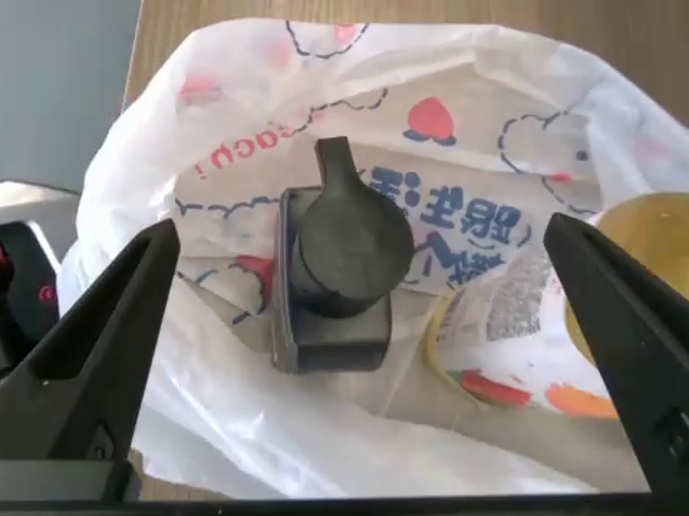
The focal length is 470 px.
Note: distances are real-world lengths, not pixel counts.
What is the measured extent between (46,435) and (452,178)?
23.8 centimetres

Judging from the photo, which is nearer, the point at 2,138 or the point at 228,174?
the point at 228,174

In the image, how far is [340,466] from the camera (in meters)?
0.16

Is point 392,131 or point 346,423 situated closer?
point 346,423

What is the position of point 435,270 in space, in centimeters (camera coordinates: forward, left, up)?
(26.2, -5.0, -0.7)

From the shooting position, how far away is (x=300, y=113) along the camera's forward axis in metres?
0.24

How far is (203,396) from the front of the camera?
0.512 ft

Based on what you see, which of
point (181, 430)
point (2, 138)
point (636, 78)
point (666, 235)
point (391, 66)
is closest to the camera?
point (666, 235)

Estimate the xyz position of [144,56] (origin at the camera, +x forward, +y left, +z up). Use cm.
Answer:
(27.2, 11.9, 12.0)

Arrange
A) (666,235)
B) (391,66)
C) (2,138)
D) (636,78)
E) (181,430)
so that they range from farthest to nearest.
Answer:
(2,138) > (636,78) > (391,66) > (181,430) > (666,235)

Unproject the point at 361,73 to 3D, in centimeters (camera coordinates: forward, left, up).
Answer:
(23.2, -0.8, 9.1)

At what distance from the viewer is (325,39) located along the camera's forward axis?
22.1 centimetres

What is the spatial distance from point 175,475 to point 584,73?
268 millimetres

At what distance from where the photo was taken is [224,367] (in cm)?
15.8

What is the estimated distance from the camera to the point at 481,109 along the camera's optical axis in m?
0.26

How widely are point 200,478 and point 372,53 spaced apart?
20.6 cm

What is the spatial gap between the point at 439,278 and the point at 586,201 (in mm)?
88

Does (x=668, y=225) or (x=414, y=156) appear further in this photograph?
(x=414, y=156)

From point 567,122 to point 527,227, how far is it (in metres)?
0.06

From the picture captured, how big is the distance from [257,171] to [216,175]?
0.02m

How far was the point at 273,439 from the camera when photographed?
0.510ft

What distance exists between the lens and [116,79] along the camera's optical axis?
1.03 meters

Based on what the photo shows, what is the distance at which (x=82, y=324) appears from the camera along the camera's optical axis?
3.30 inches
